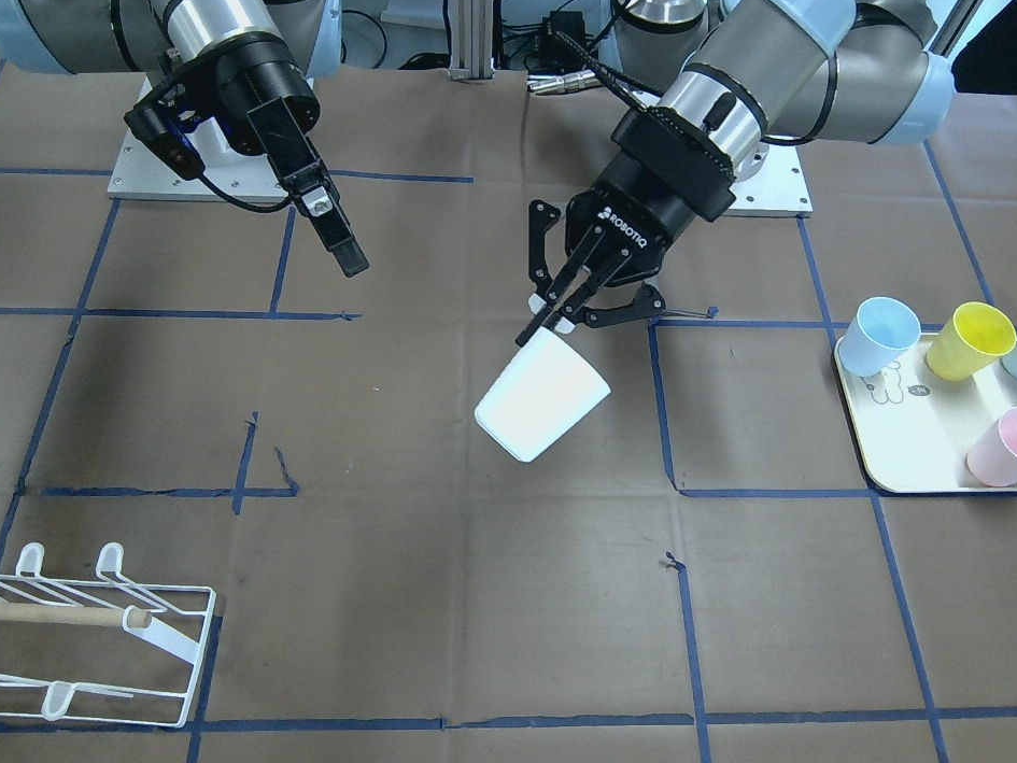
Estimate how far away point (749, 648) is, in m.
0.785
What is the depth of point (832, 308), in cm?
100.5
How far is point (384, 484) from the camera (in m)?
0.854
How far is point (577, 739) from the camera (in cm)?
73.3
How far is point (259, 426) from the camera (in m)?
0.883
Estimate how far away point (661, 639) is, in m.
0.782
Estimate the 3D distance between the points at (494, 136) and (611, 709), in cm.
81.4
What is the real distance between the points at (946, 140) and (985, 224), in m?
0.175
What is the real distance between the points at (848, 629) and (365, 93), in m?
0.999
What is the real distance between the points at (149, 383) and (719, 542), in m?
0.697
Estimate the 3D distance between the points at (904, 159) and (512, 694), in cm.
97.8
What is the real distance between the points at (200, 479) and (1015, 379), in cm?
100.3
